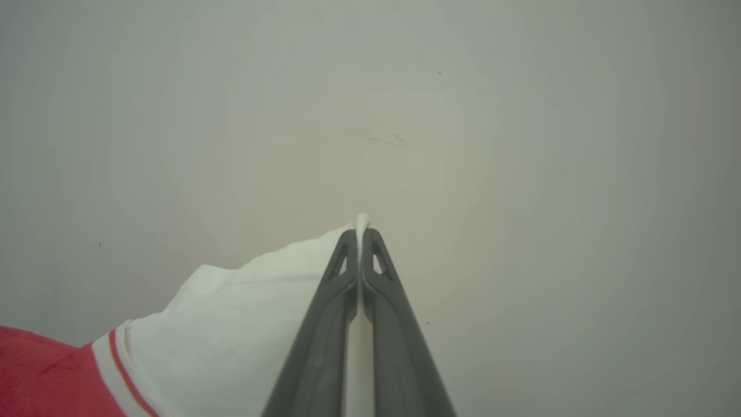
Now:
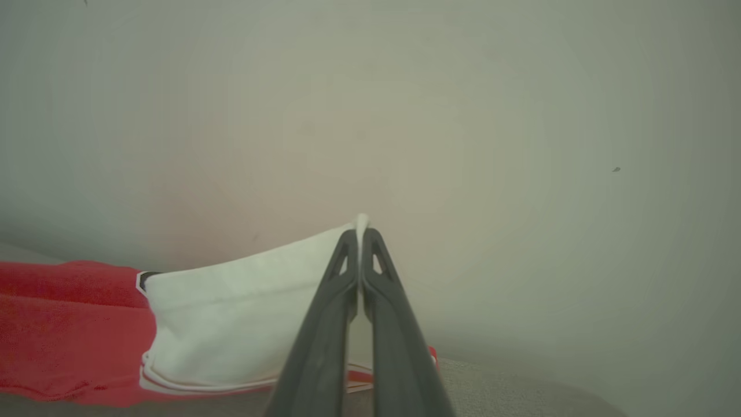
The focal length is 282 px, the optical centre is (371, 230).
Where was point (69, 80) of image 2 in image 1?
[86, 284]
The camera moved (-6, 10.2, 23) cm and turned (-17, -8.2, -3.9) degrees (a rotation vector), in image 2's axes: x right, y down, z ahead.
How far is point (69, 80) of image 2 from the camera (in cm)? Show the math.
Match in image 1: (86, 284)
Lens distortion: too large to triangulate
Depth by eye ≈ 33.9 cm
